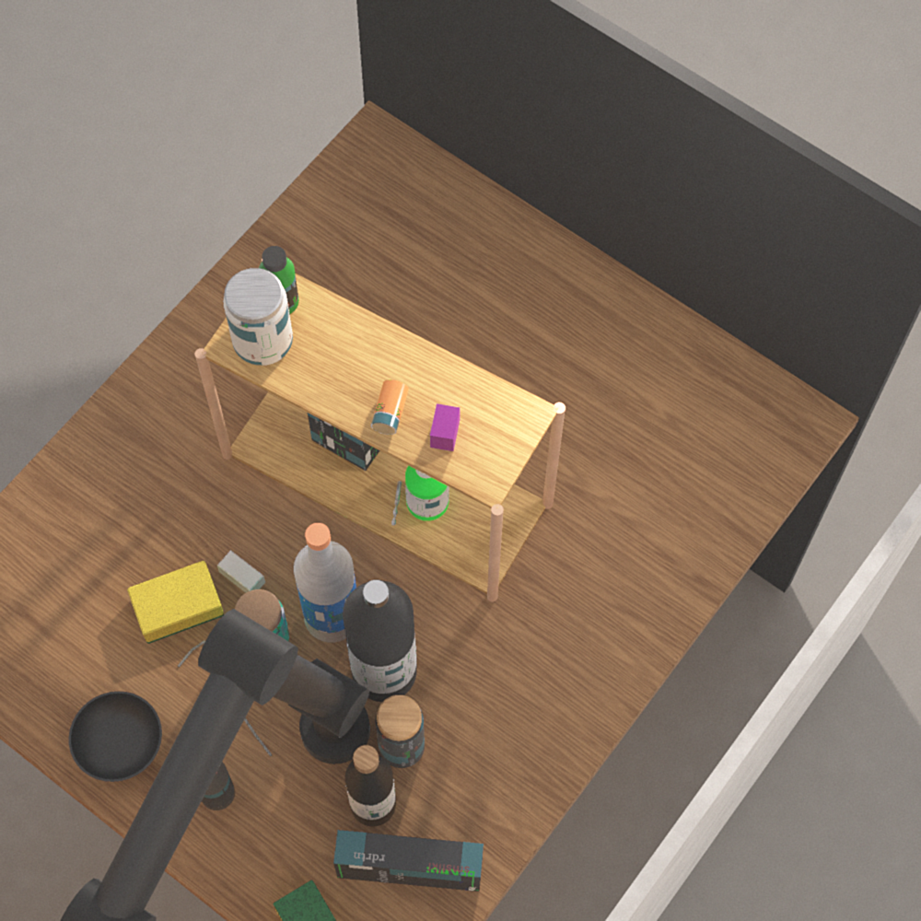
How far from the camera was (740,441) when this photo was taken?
2.673m

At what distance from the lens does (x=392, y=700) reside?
2.365m

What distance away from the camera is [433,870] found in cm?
233.0

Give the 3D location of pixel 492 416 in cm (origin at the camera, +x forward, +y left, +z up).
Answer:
(234.2, -4.0, 5.5)

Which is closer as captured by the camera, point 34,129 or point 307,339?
point 307,339

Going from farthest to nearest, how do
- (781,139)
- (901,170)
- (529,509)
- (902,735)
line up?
(901,170), (902,735), (529,509), (781,139)

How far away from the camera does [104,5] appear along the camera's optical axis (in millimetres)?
3860

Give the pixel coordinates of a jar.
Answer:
[258,317]

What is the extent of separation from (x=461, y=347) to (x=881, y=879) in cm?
118.5

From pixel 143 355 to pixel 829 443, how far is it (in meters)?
0.999

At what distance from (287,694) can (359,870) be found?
39.7 centimetres

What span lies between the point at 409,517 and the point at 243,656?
0.747 metres

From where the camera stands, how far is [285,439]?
8.734 ft

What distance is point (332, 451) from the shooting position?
8.695 ft

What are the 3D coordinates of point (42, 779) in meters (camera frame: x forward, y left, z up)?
(3.195, 0.714, -0.545)

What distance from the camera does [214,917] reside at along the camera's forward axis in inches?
122.10

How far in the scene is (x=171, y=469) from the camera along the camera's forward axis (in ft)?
8.698

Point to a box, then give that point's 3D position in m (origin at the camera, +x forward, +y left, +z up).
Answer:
(408, 860), at (2.335, 0.065, -0.500)
